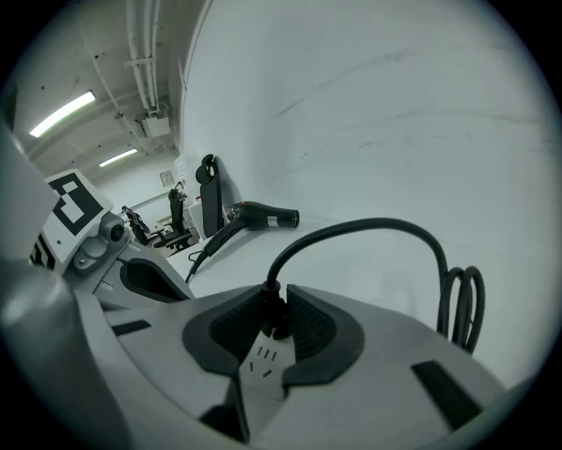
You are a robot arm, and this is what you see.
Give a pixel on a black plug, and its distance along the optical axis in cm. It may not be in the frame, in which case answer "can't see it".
(274, 319), 9.8 centimeters
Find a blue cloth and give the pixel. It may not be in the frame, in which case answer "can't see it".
can't see it
